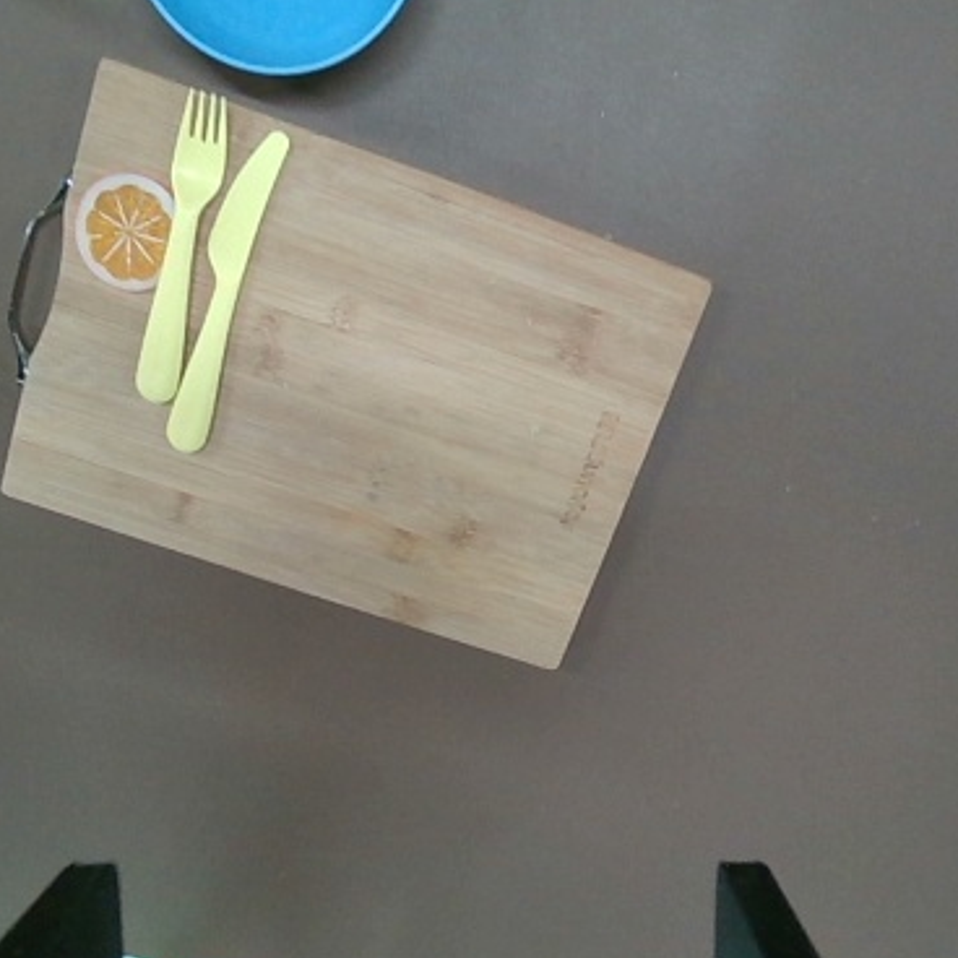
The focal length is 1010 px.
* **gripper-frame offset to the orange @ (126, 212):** 17.1 centimeters left, 17.9 centimeters up, 36.0 centimeters forward
